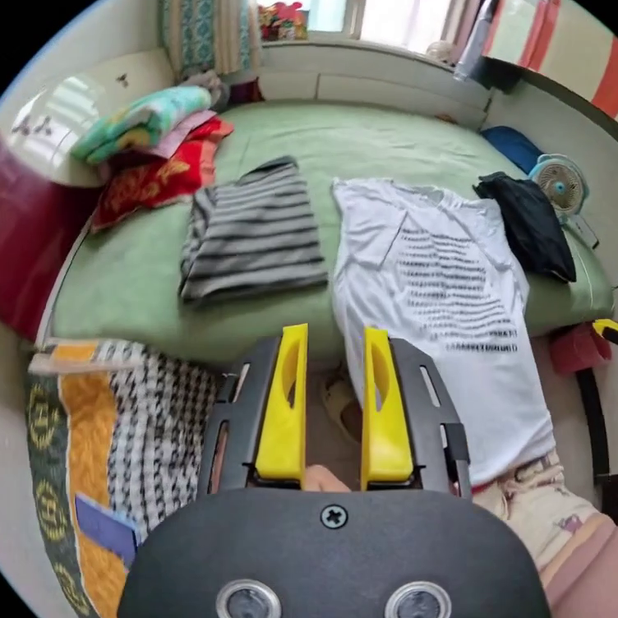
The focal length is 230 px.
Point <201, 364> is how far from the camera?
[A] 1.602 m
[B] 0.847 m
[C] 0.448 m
C
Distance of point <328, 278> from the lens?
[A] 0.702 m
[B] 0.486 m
B
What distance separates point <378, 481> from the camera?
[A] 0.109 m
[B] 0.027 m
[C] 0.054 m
C
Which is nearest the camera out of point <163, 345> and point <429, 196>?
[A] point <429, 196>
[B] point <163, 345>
B
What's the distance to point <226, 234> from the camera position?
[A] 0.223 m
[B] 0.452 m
B
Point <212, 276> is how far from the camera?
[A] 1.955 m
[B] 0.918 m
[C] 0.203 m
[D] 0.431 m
D
